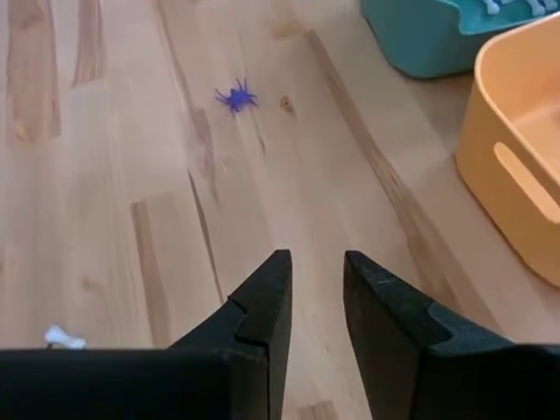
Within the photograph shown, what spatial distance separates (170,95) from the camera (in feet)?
0.991

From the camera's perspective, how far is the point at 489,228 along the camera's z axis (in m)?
0.232

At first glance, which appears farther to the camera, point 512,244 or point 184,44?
point 184,44

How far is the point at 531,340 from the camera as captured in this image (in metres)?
0.203

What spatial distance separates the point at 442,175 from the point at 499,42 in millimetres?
87

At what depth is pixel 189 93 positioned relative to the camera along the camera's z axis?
30.1cm

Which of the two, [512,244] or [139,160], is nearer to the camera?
[512,244]

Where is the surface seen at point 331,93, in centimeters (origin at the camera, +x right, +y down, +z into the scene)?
(4.0, -8.9, 28.9)

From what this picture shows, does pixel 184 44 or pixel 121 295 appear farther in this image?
pixel 184 44

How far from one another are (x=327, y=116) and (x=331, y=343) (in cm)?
16.0

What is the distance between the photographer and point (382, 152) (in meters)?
0.263

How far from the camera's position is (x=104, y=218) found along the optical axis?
0.851ft

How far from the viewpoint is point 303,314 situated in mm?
220

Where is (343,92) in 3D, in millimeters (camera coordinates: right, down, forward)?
(49, -90, 288)

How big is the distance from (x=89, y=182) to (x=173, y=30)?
0.157 meters

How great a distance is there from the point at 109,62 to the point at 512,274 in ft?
1.127

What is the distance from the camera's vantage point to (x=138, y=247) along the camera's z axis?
0.812ft
